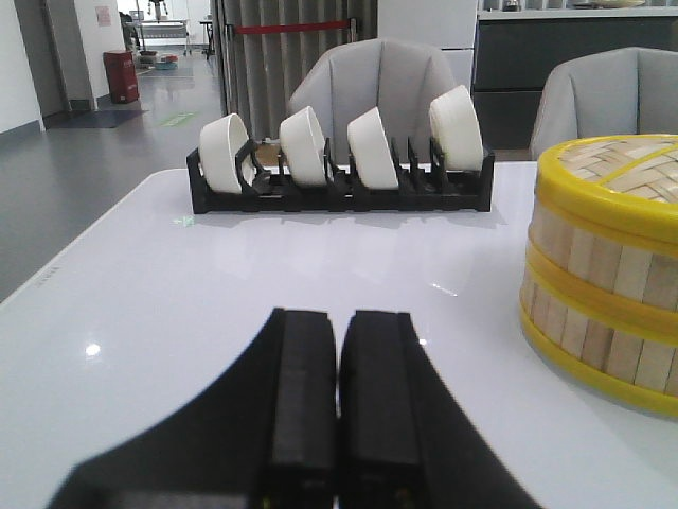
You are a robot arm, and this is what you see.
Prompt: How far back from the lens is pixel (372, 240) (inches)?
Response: 24.6 inches

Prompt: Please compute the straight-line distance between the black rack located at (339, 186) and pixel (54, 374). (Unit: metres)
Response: 0.419 metres

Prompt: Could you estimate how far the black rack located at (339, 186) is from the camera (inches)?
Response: 28.2 inches

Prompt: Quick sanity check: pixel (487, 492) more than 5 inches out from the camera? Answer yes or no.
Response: no

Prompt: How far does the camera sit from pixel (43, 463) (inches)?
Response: 12.7 inches

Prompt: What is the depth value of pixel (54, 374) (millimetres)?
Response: 404 millimetres

